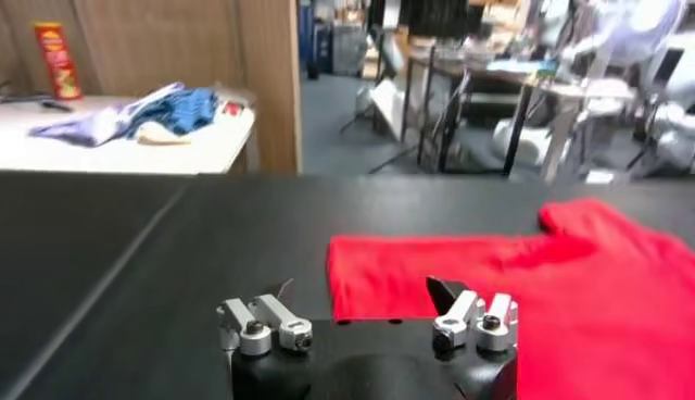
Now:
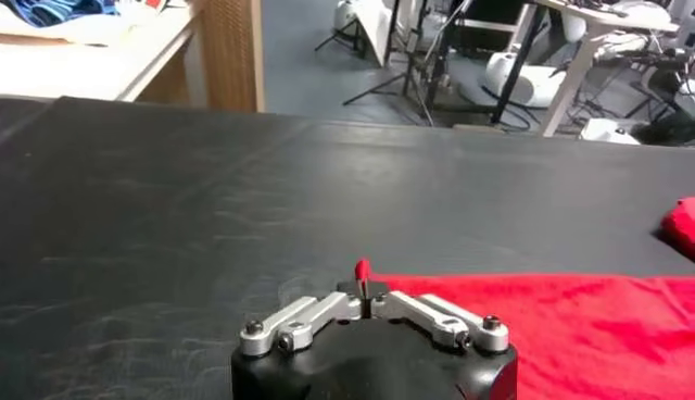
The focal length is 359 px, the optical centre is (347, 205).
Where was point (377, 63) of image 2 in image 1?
[394, 138]
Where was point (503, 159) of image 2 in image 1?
[450, 193]
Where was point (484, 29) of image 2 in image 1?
[490, 103]
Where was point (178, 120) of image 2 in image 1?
[260, 181]
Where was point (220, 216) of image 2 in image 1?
[290, 223]
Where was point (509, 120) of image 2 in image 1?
[518, 177]
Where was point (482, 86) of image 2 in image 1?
[491, 151]
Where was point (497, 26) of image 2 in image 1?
[501, 100]
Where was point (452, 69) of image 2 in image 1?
[464, 138]
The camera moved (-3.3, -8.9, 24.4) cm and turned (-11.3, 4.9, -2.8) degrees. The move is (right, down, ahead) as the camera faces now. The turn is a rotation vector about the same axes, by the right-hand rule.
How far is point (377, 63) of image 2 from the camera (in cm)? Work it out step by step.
In image 1: (394, 138)
Lens distortion: small
Without the rotation = (394, 138) rotated by (11.3, -4.9, 2.8) degrees = (370, 64)
Shift in x = 370 − 377 = -7 px, too small to triangulate
Depth by eye ≈ 283.4 cm
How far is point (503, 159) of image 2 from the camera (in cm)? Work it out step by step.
In image 1: (450, 193)
Lens distortion: small
Without the rotation = (450, 193) rotated by (11.3, -4.9, 2.8) degrees = (422, 126)
Shift in x = 422 − 503 = -81 px
Pixels from centre = 422 − 347 = 75 px
Depth = (focal length × move right − pixels from centre × move ahead) ÷ shift = (359 × (-3.3) − 75 × 24.4) ÷ (-81) = (-1184.7 − 1830) ÷ (-81) = -3014.7 ÷ (-81) = 37.2 cm
